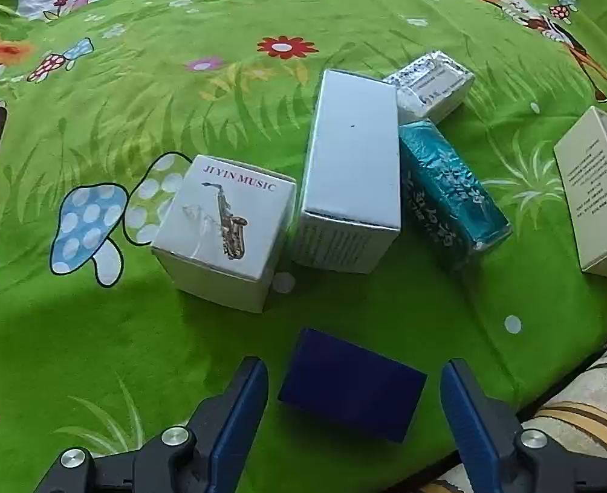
- pixel (577, 321)/pixel (296, 15) closer to camera: pixel (577, 321)
- distance from camera to pixel (150, 416) (millimeters): 132
- distance camera to pixel (256, 109) (millimeters): 205
